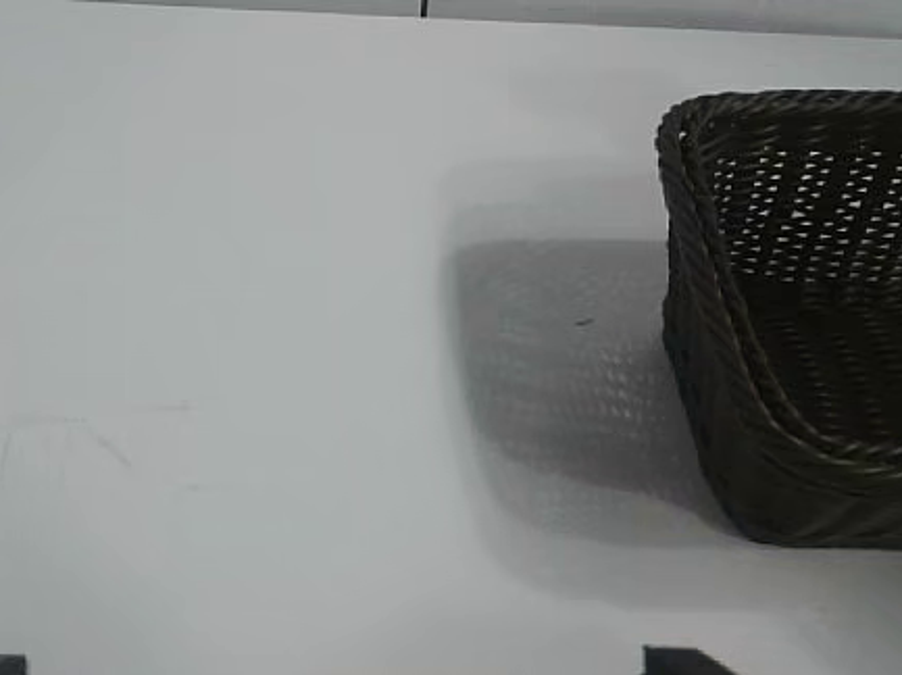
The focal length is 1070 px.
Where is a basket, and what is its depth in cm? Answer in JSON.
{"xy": [834, 296], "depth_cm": 50.4}
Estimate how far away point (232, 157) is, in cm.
56.9
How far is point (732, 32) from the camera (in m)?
0.672
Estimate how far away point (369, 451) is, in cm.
44.8
